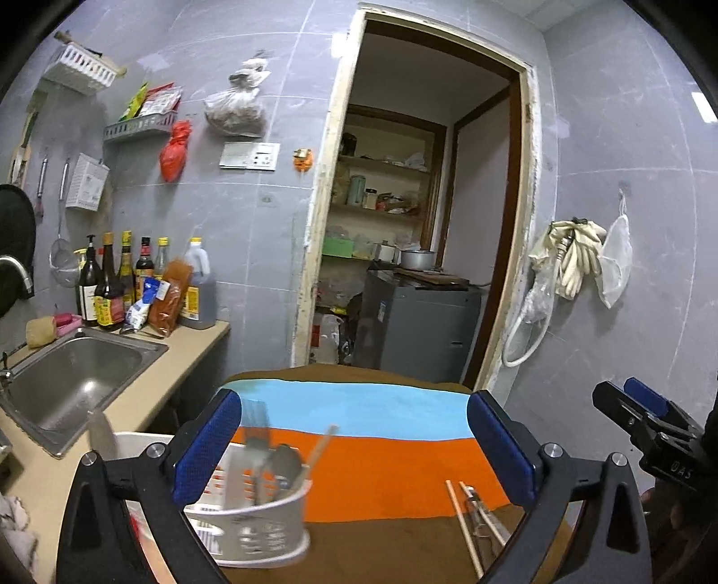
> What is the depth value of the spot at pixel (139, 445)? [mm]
171mm
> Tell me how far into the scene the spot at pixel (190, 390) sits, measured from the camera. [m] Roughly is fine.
0.83m
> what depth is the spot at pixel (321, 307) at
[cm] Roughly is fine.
200cm
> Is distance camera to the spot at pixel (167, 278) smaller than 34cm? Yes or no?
no
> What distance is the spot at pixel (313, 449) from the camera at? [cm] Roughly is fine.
36cm
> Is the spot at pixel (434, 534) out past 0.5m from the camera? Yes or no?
no
